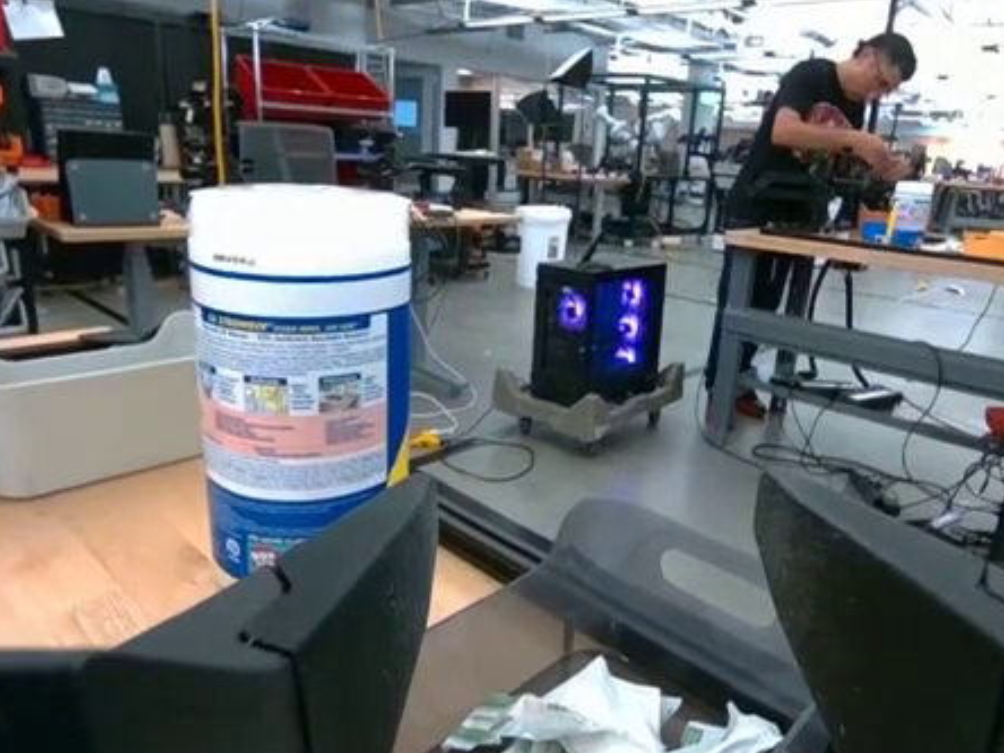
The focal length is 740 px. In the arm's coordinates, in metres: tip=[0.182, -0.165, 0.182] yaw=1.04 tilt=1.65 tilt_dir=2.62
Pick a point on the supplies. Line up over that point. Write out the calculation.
Supplies: pixel (586, 722)
Where the gripper would land: below the picture
Offset right in the picture ~ 0.022 m
Offset up in the picture ~ 0.132 m
Picture right, in the arm's axes = (cos(yaw), sin(yaw)) = (cos(1.04), sin(1.04)) = (0.506, 0.862)
Picture up, in the arm's axes = (-sin(yaw), cos(yaw)) = (-0.862, 0.506)
Move = offset right * picture right + offset up * picture up = 0.022 * (0.506, 0.862) + 0.132 * (-0.862, 0.506) = (-0.103, 0.086) m
Goal = tip + move = (0.182, -0.165) + (-0.103, 0.086) = (0.079, -0.079) m
Length of the move = sqrt((-0.103)**2 + 0.086**2) = 0.134 m
Already lined up (within 0.02 m)? 0.134 >= 0.02, so no
